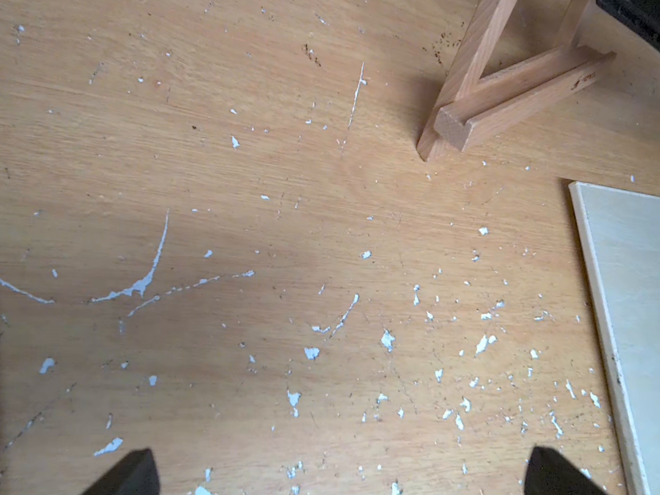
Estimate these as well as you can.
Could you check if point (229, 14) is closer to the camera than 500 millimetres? Yes
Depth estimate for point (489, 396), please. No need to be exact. Approx. 256 millimetres
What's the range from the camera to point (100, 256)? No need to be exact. Approx. 200 millimetres
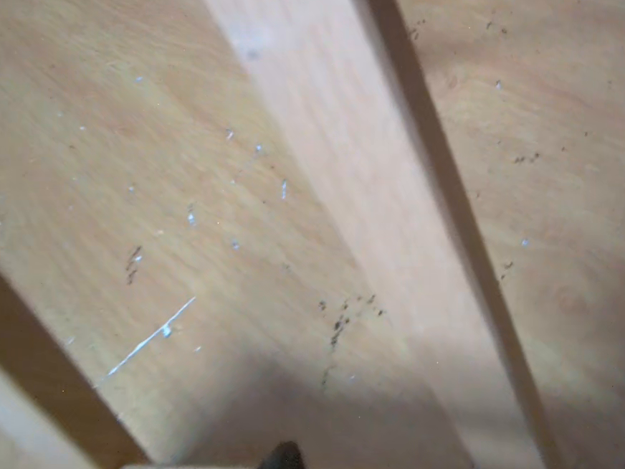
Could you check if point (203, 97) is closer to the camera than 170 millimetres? No
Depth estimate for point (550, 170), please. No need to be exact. Approx. 207 millimetres
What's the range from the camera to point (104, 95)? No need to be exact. Approx. 351 millimetres
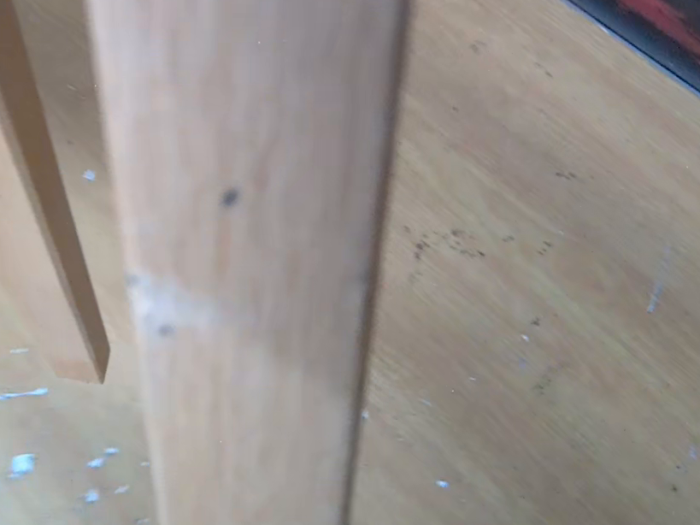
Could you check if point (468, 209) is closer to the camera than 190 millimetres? No
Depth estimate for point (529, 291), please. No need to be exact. Approx. 358 millimetres
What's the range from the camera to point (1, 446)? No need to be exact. Approx. 249 millimetres
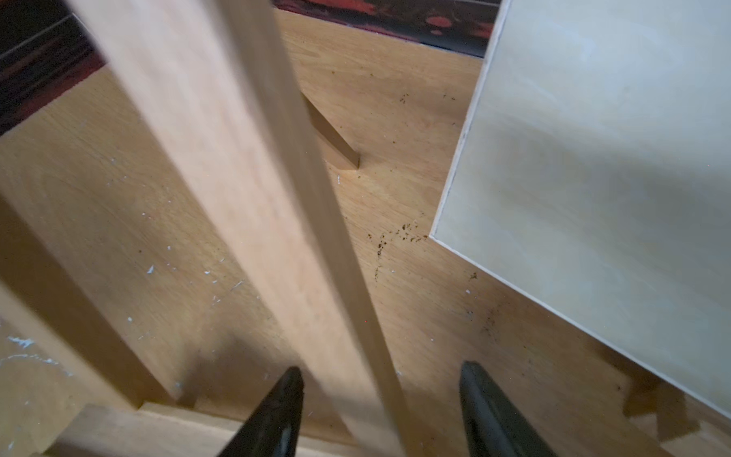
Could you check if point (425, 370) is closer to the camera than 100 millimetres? No
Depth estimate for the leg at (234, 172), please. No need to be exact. Approx. 45 millimetres
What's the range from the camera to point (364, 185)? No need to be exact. Approx. 247 millimetres
